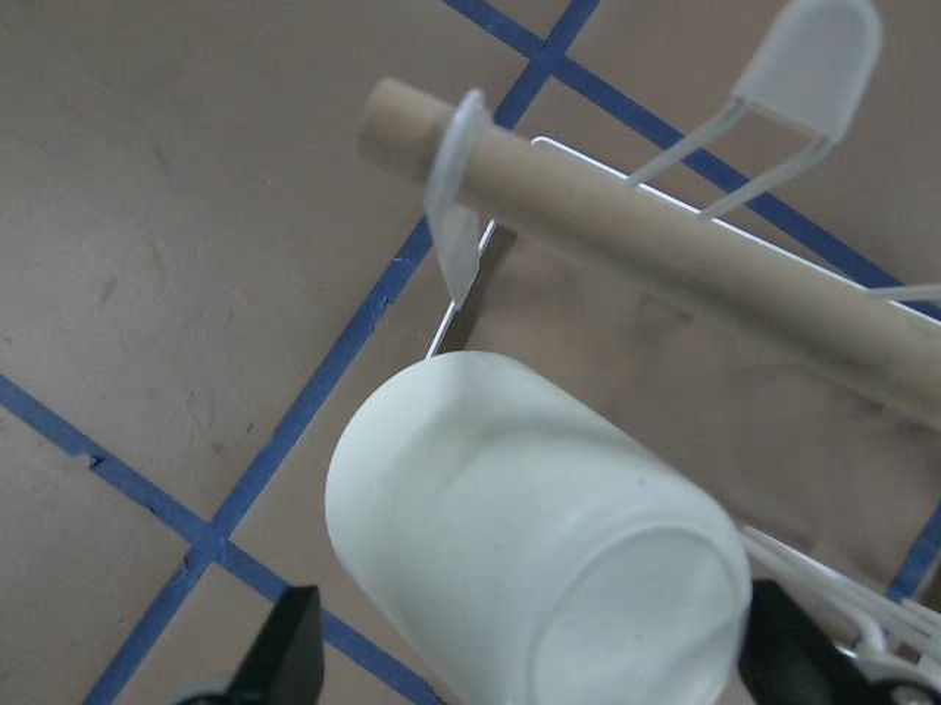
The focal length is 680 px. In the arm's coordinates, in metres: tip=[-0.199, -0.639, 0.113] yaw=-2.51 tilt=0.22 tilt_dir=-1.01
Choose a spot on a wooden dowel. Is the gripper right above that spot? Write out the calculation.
Wooden dowel: pixel (874, 345)
Spot straight below the gripper: (524, 600)
Error right in the picture: about 0.064 m
Error up in the picture: about 0.054 m
Picture right, in the arm's axes = (cos(yaw), sin(yaw)) = (cos(-2.51), sin(-2.51)) = (-0.807, -0.590)
Picture up, in the arm's axes = (-sin(yaw), cos(yaw)) = (0.590, -0.807)
Move = error right * picture right + error up * picture up = 0.064 * (-0.807, -0.590) + 0.054 * (0.590, -0.807) = (-0.020, -0.081) m
Goal = tip + move = (-0.199, -0.639) + (-0.020, -0.081) = (-0.219, -0.720) m
Distance to move = sqrt((-0.020)^2 + (-0.081)^2) = 0.083 m
Lined up (within 0.02 m)? 0.083 >= 0.02, so no
